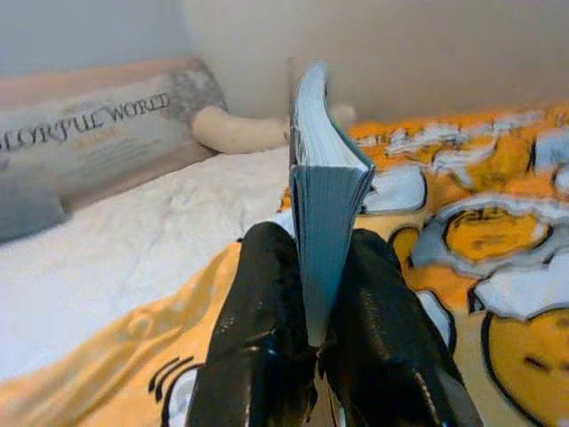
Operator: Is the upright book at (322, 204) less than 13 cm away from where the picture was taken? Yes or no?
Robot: Yes
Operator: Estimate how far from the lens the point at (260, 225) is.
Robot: 0.082 m
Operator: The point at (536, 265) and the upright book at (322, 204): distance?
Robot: 0.358 m
